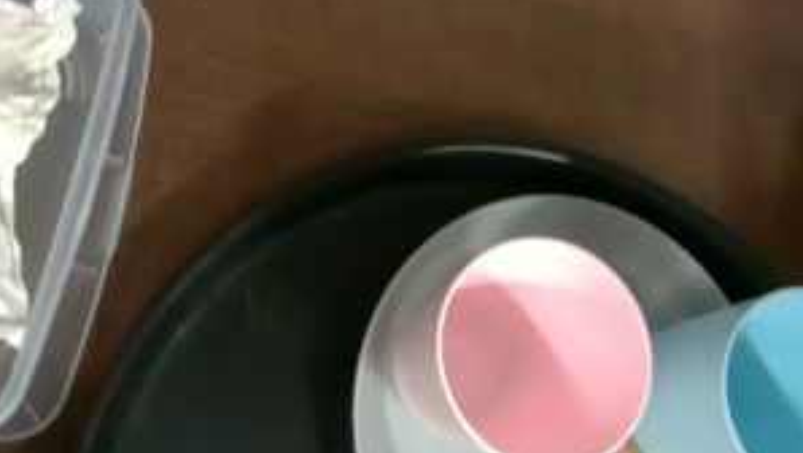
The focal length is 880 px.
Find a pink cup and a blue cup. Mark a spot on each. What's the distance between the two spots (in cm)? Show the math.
Pink cup: at (524, 349), depth ≈ 30.4 cm
Blue cup: at (774, 400), depth ≈ 33.8 cm
Difference across the image ≈ 11.0 cm
Depth difference = 33.8 - 30.4 = 3.4 cm
Total distance = √(difference across the image² + depth difference²) = √(11.0² + 3.4²) = 11.5 cm
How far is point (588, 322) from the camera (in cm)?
30.4
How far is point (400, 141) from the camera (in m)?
0.40
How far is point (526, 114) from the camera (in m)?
0.41
